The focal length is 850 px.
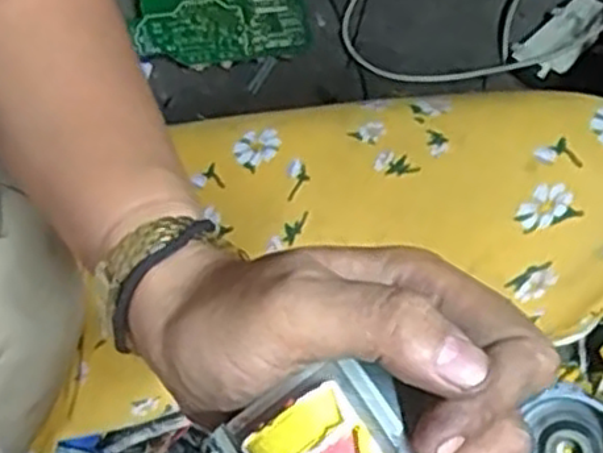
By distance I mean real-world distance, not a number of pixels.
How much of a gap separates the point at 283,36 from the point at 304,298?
0.72m

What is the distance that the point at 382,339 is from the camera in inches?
8.44

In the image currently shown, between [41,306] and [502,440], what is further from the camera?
[41,306]

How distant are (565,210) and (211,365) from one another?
0.26 metres

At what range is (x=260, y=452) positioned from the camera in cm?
23.3

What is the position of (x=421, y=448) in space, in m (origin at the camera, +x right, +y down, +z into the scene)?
(0.030, 0.055, 0.219)

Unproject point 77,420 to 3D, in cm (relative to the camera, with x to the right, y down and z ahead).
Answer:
(-13.4, 11.6, 51.1)

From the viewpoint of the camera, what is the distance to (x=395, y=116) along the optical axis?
1.540 ft

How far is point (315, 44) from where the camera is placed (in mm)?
921

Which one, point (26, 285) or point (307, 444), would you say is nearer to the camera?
point (307, 444)

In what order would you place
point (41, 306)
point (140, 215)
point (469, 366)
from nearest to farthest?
point (469, 366) → point (140, 215) → point (41, 306)

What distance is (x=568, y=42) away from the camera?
3.023 ft

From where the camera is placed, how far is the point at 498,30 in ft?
3.12

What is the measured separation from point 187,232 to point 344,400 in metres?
0.08

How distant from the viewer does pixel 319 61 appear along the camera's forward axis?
915 mm

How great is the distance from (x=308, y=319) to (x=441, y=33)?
2.527 feet

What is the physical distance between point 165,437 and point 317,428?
534mm

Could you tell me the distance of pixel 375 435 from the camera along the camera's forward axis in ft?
0.75

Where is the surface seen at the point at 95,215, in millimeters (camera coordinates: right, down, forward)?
(-72, -4, 295)

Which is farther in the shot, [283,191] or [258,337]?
[283,191]

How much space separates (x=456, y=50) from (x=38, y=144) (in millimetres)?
679

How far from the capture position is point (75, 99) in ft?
1.06

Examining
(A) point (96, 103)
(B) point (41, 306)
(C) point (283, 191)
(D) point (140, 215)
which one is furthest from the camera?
(C) point (283, 191)
